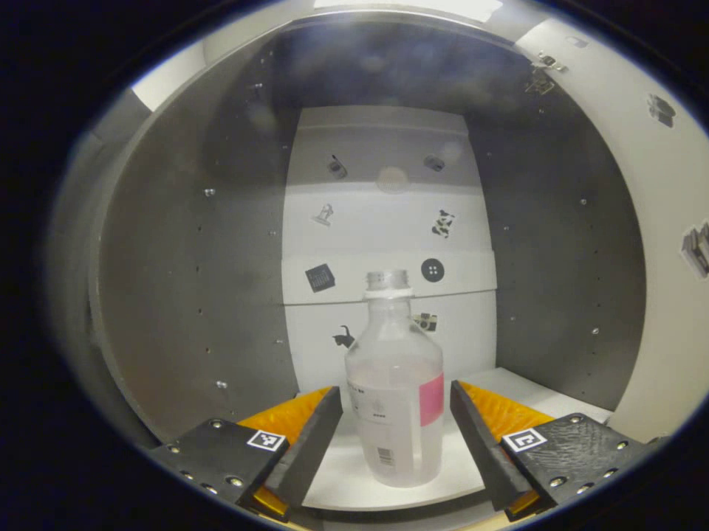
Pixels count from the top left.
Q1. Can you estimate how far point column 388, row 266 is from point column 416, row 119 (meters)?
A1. 0.396m

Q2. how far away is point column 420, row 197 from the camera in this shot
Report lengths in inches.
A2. 15.9in

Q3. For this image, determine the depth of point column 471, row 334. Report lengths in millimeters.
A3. 368mm

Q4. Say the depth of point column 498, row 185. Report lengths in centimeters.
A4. 34.3cm

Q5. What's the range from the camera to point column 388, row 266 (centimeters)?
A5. 38.3cm

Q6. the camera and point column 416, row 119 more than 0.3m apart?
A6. yes

